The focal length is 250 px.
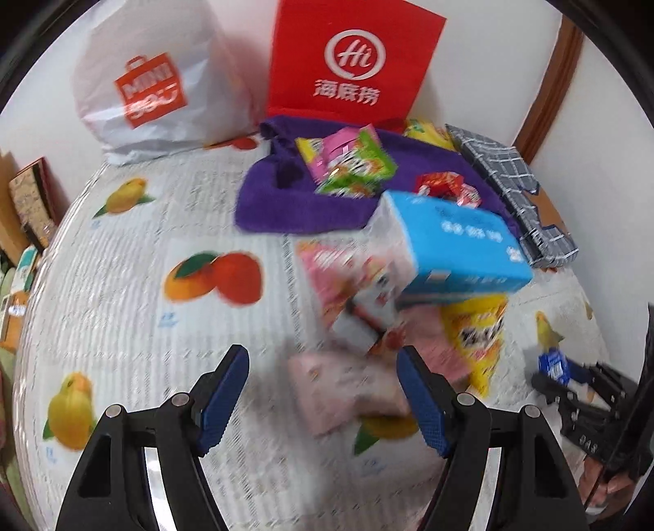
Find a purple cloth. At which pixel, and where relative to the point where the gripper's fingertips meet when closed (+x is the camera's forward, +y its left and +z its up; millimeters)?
(294, 196), offset (71, 23, 108)

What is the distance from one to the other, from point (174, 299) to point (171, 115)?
0.808ft

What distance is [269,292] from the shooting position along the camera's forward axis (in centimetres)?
18.9

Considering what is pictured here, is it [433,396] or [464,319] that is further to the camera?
[464,319]

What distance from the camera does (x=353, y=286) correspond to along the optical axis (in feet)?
0.51

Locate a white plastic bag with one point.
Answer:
(151, 82)

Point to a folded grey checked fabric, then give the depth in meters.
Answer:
[515, 184], 0.397 meters

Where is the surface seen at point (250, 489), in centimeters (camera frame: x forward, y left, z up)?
(10.7, 4.3, -12.3)

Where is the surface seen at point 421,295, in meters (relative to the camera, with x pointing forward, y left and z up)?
(0.182, -0.076, -0.009)

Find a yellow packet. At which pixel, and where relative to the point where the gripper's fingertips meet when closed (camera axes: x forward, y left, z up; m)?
[482, 339], offset (0.023, -0.117, -0.006)

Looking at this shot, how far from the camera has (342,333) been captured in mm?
144

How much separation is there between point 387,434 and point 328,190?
0.20 meters

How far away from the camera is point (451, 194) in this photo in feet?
0.90

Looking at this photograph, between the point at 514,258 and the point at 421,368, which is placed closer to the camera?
the point at 421,368

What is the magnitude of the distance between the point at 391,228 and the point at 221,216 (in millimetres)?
157

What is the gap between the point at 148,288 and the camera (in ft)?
0.55

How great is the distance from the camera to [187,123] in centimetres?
24.4

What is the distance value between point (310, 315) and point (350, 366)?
5.2 centimetres

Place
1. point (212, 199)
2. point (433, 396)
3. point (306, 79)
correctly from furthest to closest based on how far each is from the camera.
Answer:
1. point (306, 79)
2. point (212, 199)
3. point (433, 396)

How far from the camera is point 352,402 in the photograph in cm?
13.6

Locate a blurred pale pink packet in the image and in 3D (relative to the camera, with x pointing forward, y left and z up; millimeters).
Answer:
(343, 392), at (139, -13, -65)

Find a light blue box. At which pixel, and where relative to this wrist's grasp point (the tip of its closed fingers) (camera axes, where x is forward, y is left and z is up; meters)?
(458, 249), offset (0.041, -0.104, 0.061)

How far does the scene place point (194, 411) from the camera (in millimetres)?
65
